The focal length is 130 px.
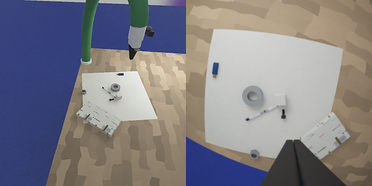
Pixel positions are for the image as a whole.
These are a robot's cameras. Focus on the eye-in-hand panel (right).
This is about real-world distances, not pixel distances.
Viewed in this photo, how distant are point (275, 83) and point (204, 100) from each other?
0.266 meters

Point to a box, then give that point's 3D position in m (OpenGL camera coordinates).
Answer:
(325, 136), at (0.155, -0.147, -0.416)

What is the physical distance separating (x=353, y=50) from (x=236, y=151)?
556mm

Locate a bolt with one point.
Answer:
(283, 114)

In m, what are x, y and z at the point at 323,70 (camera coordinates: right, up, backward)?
(0.139, 0.073, -0.402)

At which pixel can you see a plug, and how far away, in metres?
[215, 70], 0.400 metres

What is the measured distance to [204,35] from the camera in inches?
15.38

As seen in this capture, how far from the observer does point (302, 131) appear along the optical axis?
43.9cm

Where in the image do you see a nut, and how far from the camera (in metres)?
(253, 156), 0.453 metres

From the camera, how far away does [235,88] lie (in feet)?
1.375

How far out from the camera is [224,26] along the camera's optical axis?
1.264ft

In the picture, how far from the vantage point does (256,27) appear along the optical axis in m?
0.385

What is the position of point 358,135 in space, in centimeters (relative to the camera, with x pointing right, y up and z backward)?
(31.0, -16.7, -44.0)

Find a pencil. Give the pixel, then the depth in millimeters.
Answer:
[261, 113], 423 millimeters

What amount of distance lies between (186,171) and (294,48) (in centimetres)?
217.1

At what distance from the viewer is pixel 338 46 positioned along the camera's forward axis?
38.8 cm

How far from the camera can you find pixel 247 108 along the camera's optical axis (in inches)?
16.91

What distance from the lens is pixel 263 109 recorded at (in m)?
0.429
